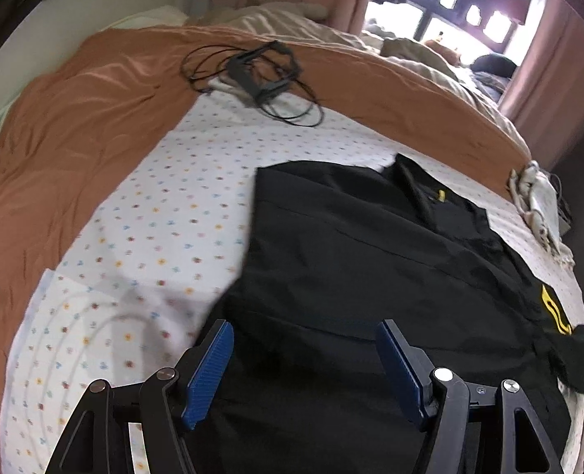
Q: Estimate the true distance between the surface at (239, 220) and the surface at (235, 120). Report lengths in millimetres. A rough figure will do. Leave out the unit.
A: 240
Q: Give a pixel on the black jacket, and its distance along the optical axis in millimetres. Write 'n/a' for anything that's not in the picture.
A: (342, 258), 255 millimetres
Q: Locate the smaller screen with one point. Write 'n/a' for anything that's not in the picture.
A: n/a
